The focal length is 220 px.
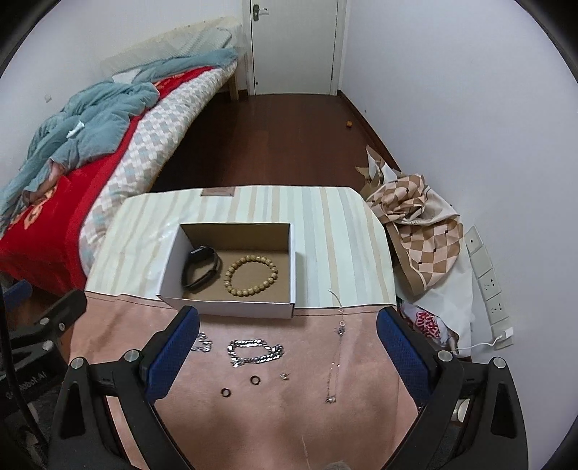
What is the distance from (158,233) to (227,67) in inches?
61.04

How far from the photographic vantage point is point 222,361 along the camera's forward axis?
10.68 inches

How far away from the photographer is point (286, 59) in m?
1.59

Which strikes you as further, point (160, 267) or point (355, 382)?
point (160, 267)

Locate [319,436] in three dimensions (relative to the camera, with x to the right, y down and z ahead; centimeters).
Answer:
(4.2, 25.3, 21.3)

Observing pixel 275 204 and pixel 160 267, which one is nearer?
pixel 160 267

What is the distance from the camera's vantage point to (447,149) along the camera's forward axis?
677mm

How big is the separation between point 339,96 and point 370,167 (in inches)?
64.48

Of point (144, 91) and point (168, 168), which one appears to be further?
point (168, 168)

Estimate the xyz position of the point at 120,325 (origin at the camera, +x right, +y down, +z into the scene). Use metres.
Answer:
(-0.285, 0.135, 0.280)

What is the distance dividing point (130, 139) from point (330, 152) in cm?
112.2

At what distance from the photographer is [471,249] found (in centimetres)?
60.8

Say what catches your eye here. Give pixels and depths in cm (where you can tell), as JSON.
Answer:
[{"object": "cardboard box", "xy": [231, 307], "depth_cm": 26.8}, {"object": "black band", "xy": [201, 266]}, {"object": "tabletop", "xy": [253, 416], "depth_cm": 22.9}, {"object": "bead bracelet", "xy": [251, 275]}]

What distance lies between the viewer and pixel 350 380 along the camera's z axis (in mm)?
258

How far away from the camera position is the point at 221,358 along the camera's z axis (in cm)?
27.4

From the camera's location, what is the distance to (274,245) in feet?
1.17

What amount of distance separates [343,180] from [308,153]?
30.3 centimetres

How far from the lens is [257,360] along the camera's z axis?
0.27 meters
